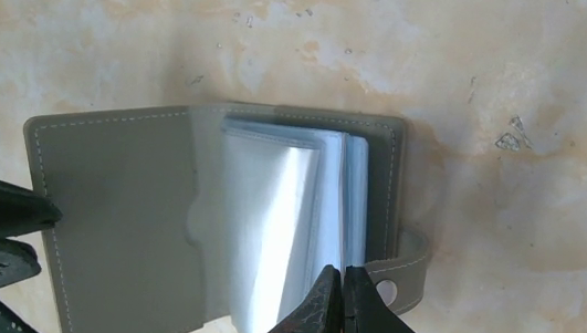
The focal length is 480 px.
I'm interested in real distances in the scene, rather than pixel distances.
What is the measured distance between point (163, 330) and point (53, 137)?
94 mm

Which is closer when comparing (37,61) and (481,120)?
(481,120)

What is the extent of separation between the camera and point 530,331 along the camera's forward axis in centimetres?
16.4

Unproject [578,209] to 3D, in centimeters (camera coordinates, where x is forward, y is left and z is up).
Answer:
(14.7, -9.5, -1.4)

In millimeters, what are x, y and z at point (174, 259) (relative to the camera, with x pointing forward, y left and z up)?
(219, 52, -42)

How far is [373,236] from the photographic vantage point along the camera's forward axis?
18.1cm

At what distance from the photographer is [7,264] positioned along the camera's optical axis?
0.156m

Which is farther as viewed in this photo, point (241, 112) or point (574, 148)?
point (241, 112)

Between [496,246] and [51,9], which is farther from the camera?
[51,9]

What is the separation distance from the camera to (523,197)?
0.514 feet

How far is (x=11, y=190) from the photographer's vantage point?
173mm

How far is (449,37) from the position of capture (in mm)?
161

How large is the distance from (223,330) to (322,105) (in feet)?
0.441

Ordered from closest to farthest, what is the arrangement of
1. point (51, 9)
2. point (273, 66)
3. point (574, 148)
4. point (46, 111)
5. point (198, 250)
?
point (574, 148), point (273, 66), point (198, 250), point (51, 9), point (46, 111)

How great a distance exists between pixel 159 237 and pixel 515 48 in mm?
160

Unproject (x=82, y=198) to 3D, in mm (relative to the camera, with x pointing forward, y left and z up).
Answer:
(199, 82, -13)

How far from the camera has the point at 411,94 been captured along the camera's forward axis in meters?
0.173

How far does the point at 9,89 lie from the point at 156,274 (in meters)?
0.167

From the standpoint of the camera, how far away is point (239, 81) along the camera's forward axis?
214 millimetres

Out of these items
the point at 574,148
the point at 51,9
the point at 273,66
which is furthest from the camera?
the point at 51,9

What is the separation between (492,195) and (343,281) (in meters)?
0.068

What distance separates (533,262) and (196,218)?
143 millimetres

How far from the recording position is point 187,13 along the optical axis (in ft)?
0.730
